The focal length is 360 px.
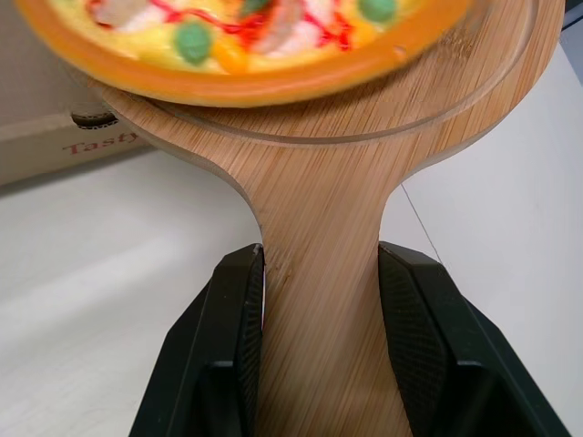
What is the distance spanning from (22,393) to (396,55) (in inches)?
7.60

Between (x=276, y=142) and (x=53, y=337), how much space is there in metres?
0.136

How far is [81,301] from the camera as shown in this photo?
0.165 meters

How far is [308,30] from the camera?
103 millimetres

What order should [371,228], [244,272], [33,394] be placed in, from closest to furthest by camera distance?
[244,272], [371,228], [33,394]

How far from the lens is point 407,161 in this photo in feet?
0.351

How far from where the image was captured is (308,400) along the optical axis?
8.4 centimetres

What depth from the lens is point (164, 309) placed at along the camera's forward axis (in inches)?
7.08

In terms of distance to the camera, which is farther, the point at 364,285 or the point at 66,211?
the point at 66,211

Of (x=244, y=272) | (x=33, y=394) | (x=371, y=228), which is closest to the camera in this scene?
(x=244, y=272)

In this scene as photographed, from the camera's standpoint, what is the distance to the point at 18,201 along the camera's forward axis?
0.162 m

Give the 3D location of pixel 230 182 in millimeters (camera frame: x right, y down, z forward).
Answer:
(-19, -11, 109)

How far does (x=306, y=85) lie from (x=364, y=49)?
0.022m

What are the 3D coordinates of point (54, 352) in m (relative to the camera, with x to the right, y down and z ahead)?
(-0.105, 0.059, 0.156)

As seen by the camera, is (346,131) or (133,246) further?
(133,246)

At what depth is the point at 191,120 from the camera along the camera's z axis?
10.7 centimetres

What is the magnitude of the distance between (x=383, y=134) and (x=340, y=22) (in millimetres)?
35

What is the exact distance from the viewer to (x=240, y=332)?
0.063m

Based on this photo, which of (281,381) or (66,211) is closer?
(281,381)

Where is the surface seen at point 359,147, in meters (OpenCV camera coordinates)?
(0.020, -0.022, 0.107)

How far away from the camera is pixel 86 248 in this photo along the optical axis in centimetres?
17.0

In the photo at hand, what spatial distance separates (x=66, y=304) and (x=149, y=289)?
0.036 m

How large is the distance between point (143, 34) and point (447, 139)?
0.313 ft
